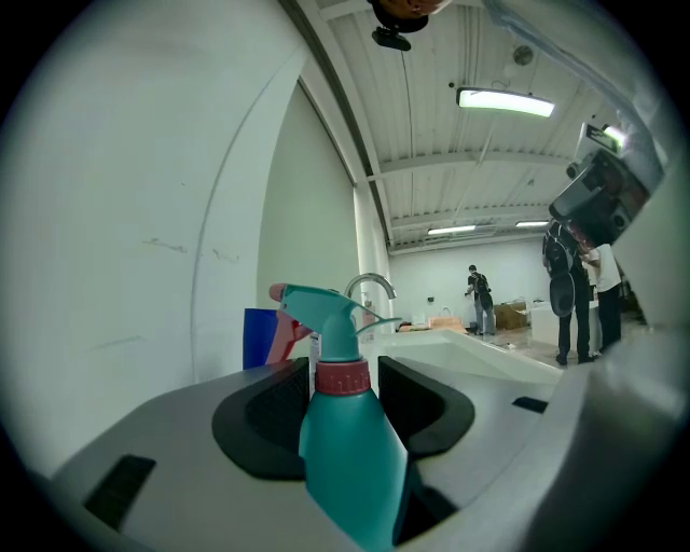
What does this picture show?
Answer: A gripper's dark fingers hold a teal spray bottle near a white basin with a curved metal faucet, while people stand in the background of a bright white room.
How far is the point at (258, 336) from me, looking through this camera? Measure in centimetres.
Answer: approximately 13 centimetres
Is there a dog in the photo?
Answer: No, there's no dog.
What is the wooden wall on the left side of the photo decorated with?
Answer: The wall on the left isn't wooden-looking; it is a plain white surface with a few faint marks.
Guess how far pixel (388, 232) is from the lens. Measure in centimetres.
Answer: approximately 366 centimetres
